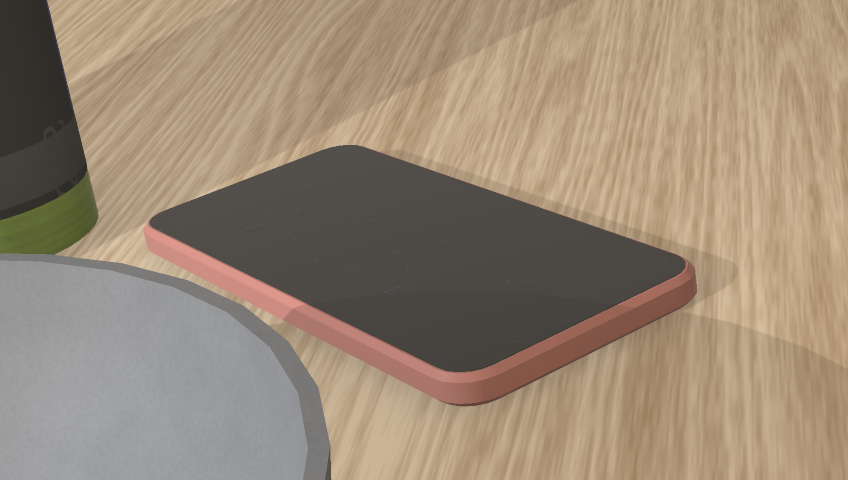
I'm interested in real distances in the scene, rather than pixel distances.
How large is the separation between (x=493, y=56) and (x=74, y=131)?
6.36 inches

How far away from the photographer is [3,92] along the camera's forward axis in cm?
47.0

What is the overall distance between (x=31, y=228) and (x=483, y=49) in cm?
18.9

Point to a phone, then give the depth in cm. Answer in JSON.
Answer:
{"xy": [422, 270], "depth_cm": 42.1}

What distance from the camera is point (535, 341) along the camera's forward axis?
1.237 ft

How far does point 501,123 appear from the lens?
0.534 m

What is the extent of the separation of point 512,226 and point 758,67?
144 millimetres

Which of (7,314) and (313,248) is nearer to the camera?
(7,314)

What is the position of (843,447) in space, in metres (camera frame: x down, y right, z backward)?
(0.040, 0.080, -0.335)

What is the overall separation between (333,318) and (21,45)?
131 mm

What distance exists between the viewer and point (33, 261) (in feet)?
1.024

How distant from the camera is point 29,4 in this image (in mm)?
474

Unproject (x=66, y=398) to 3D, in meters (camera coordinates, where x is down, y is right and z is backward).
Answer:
(0.028, -0.064, -0.313)

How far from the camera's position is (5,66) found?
46.8cm

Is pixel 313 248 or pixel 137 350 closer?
pixel 137 350

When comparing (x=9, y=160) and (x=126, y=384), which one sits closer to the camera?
(x=126, y=384)

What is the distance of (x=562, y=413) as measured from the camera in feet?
1.192

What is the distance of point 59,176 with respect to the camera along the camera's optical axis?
0.488 metres
